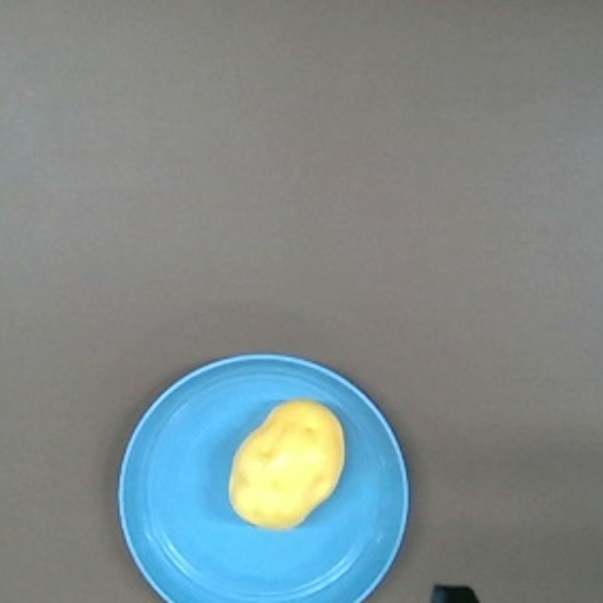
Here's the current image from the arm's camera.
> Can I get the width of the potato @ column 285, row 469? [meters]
about 0.065 m
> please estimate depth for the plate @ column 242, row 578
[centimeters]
about 59.0 cm
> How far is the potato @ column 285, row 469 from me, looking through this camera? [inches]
about 21.3 in
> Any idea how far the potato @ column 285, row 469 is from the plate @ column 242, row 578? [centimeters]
about 10.5 cm
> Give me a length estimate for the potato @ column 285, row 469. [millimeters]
about 92 mm
